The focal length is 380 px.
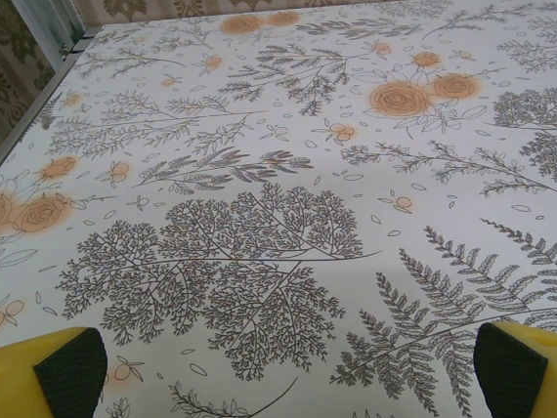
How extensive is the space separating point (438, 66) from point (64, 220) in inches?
10.90

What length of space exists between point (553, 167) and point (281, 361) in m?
0.182

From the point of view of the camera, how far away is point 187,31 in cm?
36.1

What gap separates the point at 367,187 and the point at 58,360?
172 millimetres

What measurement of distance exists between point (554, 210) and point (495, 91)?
0.103 m

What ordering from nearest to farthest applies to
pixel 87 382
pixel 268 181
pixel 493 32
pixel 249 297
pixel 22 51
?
pixel 87 382 < pixel 249 297 < pixel 268 181 < pixel 493 32 < pixel 22 51

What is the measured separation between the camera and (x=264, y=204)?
21.5 cm

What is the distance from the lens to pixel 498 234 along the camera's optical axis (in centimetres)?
18.6

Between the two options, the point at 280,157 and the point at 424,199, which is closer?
the point at 424,199

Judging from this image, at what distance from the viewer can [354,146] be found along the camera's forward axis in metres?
0.236

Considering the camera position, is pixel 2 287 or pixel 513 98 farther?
pixel 513 98

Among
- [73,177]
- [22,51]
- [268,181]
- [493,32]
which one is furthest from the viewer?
[22,51]

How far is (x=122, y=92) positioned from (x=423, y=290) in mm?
267

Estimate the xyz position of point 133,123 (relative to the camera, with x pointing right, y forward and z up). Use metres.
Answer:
(-0.106, 0.276, 0.062)

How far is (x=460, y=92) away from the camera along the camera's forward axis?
0.259 m

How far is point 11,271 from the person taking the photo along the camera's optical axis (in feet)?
0.668

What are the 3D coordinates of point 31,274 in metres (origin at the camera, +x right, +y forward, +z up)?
(-0.131, 0.201, -0.035)

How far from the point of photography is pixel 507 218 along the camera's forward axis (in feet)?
0.630

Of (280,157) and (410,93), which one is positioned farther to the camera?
(410,93)

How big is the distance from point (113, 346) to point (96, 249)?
0.193ft

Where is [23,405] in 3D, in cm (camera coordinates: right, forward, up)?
(-4.6, 6.8, -3.5)

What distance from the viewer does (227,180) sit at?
0.230 meters

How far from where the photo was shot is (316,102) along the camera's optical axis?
10.60 inches
